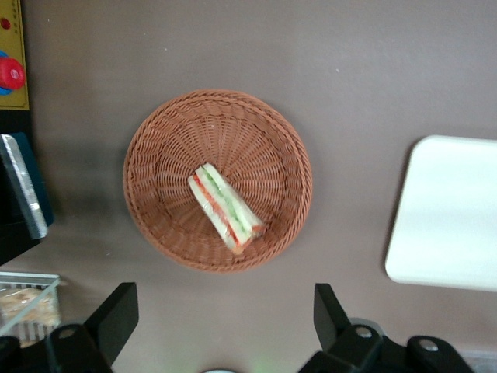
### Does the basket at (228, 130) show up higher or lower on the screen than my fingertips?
higher

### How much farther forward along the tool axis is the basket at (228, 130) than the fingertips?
336 mm

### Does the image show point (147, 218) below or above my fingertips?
above

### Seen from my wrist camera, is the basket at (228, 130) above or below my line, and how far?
94 mm up

